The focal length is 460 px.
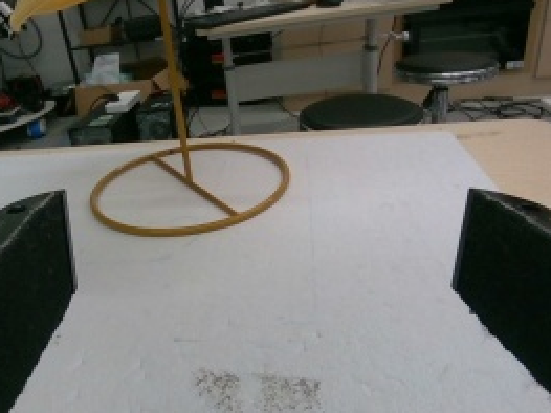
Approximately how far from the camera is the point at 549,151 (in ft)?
1.384

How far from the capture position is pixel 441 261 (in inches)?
10.18

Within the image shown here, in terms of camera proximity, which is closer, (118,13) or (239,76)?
(239,76)

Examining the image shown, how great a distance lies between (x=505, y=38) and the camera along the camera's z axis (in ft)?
8.179

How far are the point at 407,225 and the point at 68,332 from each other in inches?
8.08

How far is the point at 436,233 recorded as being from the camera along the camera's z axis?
28.4cm

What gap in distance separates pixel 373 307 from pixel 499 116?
7.927 ft

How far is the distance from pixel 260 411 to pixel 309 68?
1.862m

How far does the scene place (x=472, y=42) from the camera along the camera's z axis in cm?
251.1

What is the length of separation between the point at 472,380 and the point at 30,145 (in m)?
2.855

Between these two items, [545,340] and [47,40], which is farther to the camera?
[47,40]

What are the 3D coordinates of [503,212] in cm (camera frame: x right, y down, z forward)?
(4.3, 0.1, 9.3)

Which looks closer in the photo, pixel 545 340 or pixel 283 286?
pixel 545 340

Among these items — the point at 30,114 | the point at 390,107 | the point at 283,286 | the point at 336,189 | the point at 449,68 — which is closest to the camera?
the point at 283,286

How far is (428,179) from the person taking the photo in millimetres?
348

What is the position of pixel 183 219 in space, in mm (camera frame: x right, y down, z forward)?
(-65, 9, 313)

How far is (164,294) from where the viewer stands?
243 millimetres

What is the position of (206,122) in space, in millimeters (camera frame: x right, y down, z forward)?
(-405, -487, 2614)

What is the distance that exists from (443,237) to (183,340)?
0.161 metres

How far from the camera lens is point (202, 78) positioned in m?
2.845

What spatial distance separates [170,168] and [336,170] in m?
0.138

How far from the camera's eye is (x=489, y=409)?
0.582ft

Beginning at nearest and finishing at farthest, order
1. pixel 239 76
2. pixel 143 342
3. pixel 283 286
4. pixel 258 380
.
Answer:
pixel 258 380 < pixel 143 342 < pixel 283 286 < pixel 239 76
